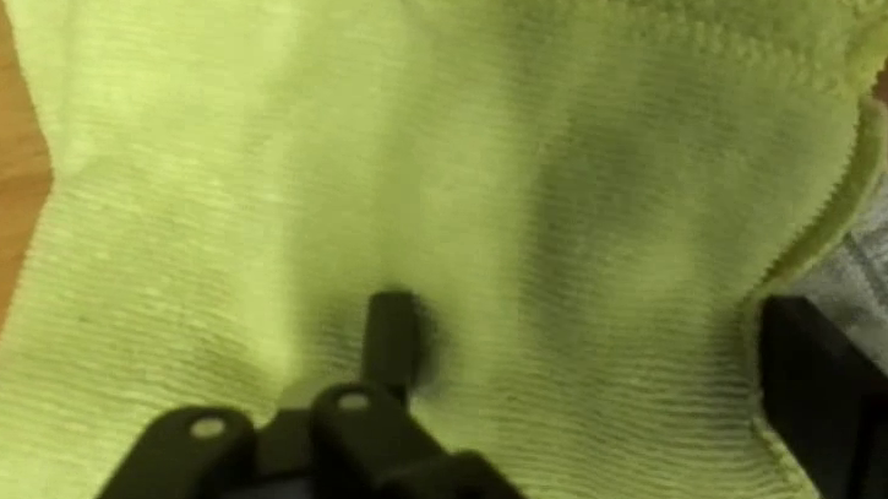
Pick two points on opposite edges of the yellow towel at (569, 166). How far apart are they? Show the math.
Actual span: about 15.5 cm
Edges: (55, 172), (877, 163)
Span in the image = sqrt((877 - 55)^2 + (172 - 163)^2) = 822 px
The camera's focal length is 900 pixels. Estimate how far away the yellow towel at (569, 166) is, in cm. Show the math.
Depth = focal length * actual span / span in the image = 900 * 15.5 / 822 = 17.0 cm
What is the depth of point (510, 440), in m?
0.163
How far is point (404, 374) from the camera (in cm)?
13.4
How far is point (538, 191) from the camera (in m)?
0.160
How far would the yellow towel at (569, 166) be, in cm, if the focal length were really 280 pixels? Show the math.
Depth = focal length * actual span / span in the image = 280 * 15.5 / 822 = 5.3 cm
